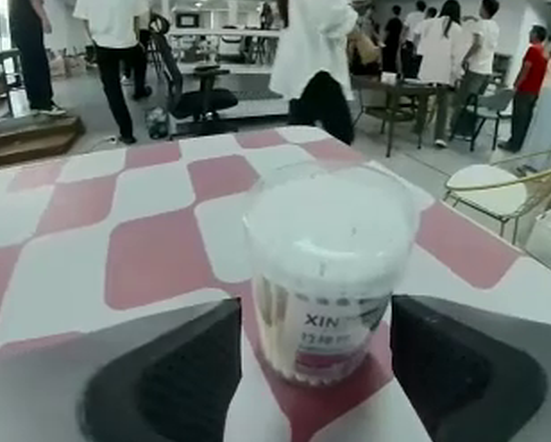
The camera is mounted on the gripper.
(1) If you measured straight from the white lid at (328,267) to the point at (351,308) with a ruler, what would you get? Roughly is fine. Spell it out.
Solution: Two centimetres
(2) Depth reading at the point at (451,147)? Roughly is fine. Spell it out.
Solution: Two hundred forty-seven centimetres
(3) Please verify whether the lens is less than 4 centimetres from the white lid at (328,267).
Solution: No
(4) how far is it the point at (199,93) to the point at (321,246)
Roughly is fine. Spell it out.
Solution: Two hundred thirty-seven centimetres
(5) How much depth separates the point at (351,308) from the point at (99,296)? Roughly is fine. Spell it out.
Solution: Seven centimetres
